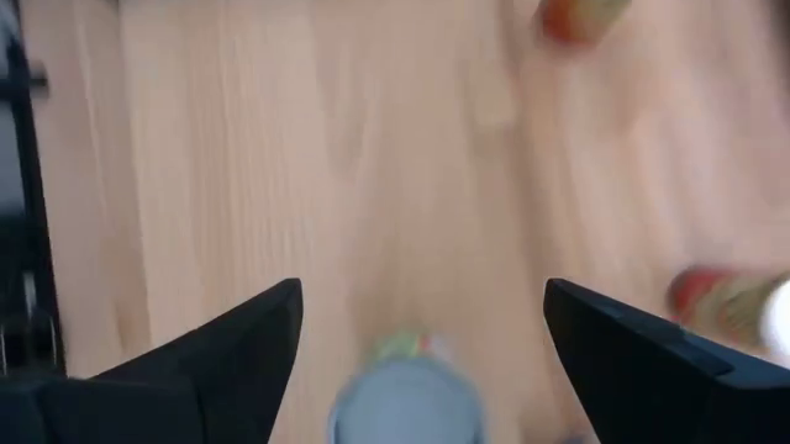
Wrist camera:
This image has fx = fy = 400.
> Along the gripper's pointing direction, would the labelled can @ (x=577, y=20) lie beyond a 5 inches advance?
yes
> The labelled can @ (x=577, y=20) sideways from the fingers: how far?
right by 14 centimetres
